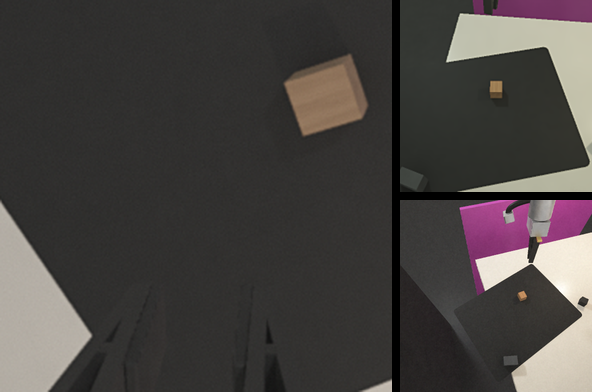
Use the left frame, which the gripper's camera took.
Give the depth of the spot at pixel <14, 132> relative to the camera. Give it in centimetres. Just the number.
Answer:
45.9
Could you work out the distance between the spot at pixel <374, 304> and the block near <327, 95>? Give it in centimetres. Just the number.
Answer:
13.9
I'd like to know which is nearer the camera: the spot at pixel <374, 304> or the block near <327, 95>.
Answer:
block near <327, 95>
